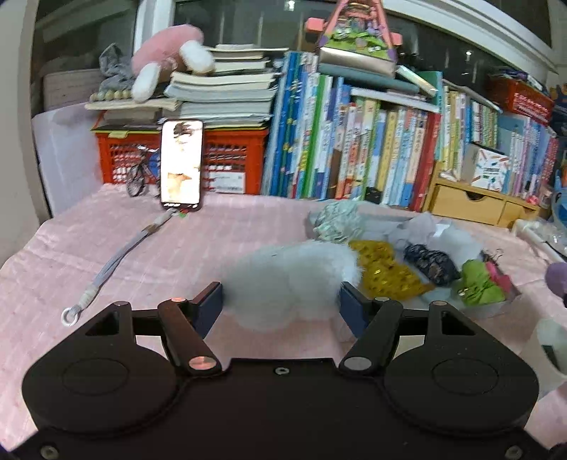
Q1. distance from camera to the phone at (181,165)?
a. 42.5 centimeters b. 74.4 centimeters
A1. a.

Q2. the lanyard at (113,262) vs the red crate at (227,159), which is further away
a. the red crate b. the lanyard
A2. a.

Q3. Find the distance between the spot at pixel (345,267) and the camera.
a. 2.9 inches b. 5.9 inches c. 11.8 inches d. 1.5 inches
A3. b.

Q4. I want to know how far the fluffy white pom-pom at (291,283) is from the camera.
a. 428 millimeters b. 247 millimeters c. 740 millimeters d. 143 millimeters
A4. d.

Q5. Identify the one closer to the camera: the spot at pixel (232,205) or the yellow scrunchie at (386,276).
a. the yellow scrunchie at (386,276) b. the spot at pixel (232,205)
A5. a.

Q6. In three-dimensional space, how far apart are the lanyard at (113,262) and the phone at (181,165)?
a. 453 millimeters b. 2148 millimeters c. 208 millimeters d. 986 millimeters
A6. c.

